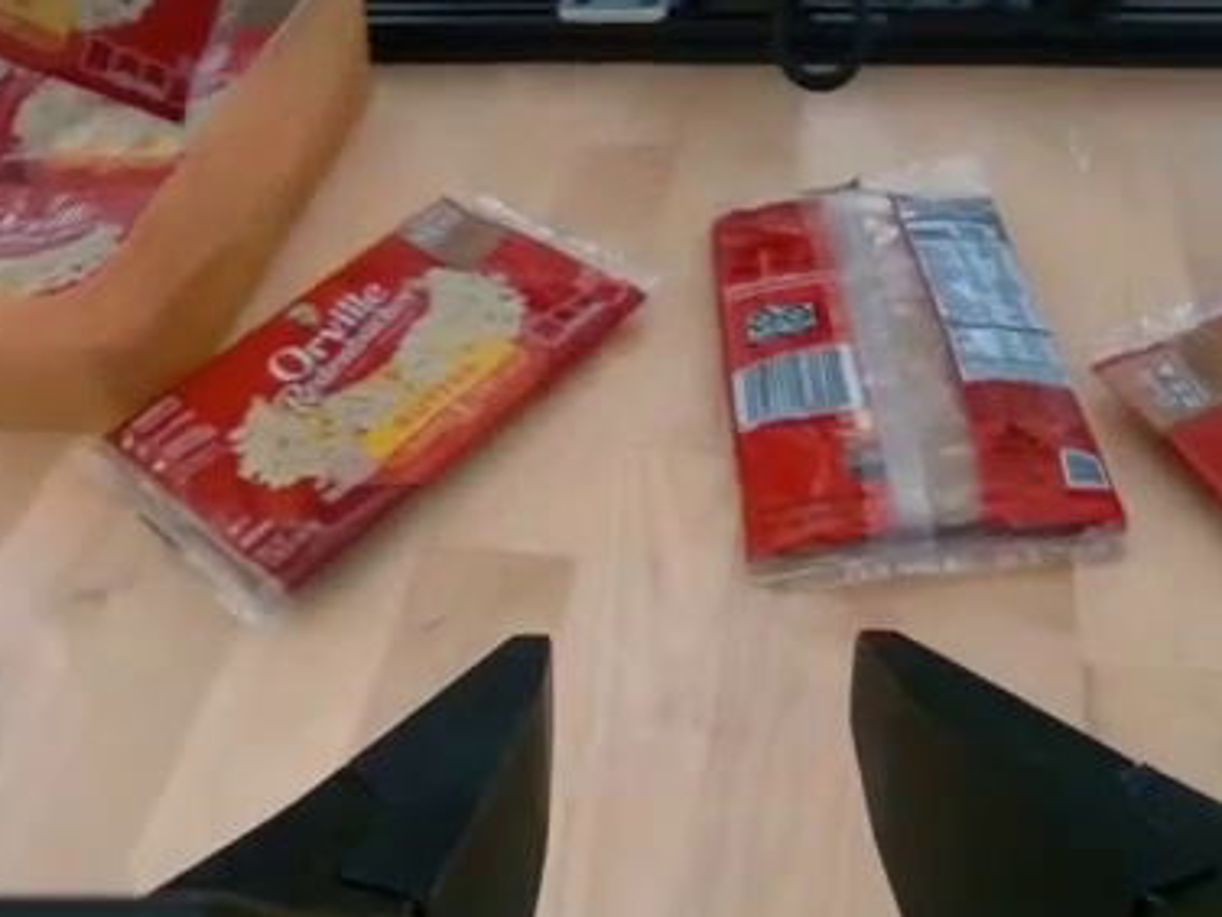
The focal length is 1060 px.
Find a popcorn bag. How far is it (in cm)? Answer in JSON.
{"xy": [921, 469], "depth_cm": 30.1}
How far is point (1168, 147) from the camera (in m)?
0.408
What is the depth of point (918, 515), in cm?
29.3
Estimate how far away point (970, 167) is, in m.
0.402
